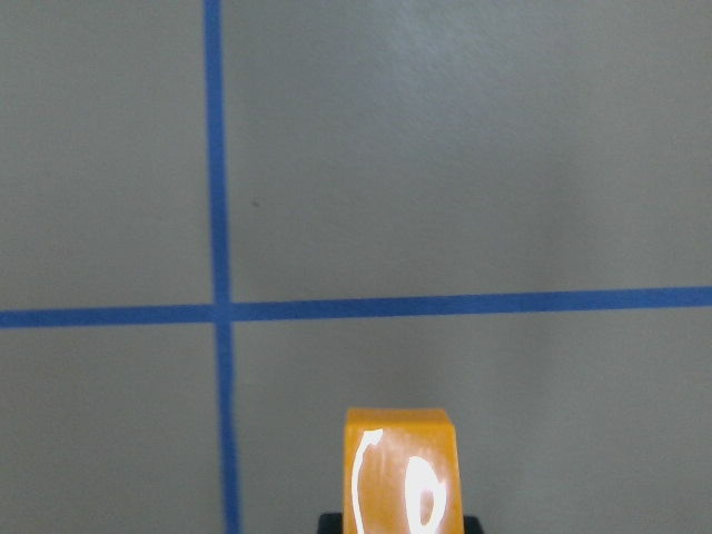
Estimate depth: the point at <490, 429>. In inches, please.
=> Approximately 10.4in
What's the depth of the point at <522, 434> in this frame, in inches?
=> Approximately 10.3in
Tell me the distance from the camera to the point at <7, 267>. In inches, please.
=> Approximately 11.4in
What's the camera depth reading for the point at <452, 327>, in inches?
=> Approximately 10.5in
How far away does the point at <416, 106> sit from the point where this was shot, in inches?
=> Approximately 10.6in
